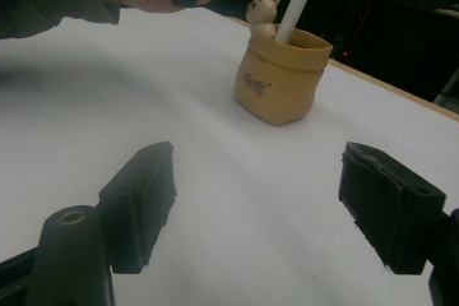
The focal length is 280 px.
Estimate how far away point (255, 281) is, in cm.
14.5
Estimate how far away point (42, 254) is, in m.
0.054
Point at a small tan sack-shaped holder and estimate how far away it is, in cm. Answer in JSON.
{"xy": [282, 68], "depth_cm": 24.1}
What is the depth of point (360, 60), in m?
1.724
